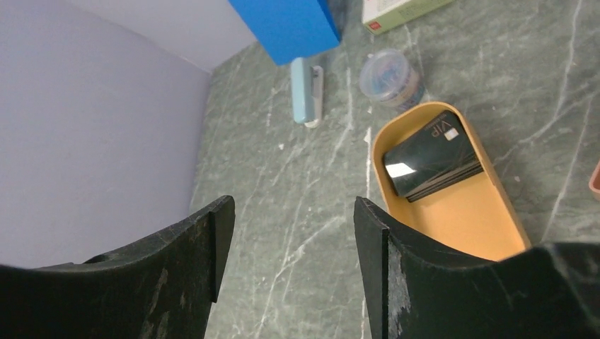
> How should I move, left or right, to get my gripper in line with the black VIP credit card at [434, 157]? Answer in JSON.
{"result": "right"}
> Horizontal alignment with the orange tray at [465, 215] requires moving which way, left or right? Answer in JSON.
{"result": "right"}
